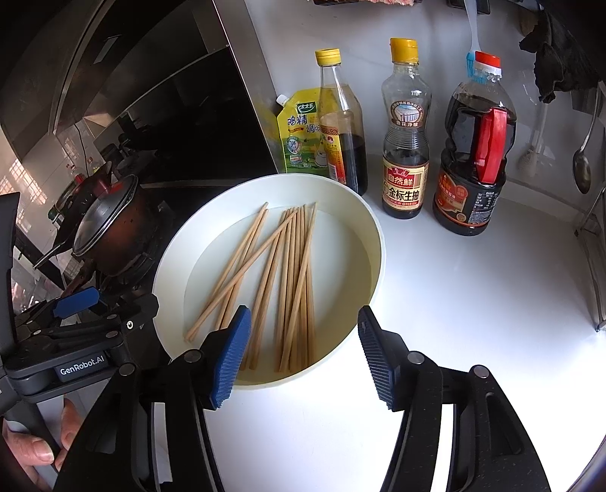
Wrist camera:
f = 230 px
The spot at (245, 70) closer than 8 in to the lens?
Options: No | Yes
No
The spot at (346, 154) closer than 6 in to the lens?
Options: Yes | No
No
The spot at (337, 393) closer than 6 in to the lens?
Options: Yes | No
No
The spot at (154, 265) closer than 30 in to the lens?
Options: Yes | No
Yes
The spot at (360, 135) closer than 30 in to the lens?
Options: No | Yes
Yes
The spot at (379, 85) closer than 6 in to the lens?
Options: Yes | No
No
